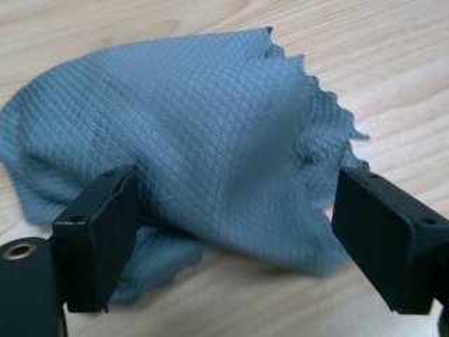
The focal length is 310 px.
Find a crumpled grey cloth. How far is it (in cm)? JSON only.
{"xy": [191, 132], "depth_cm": 9.8}
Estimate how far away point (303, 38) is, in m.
0.18
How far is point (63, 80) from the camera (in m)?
0.11
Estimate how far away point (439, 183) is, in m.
0.13
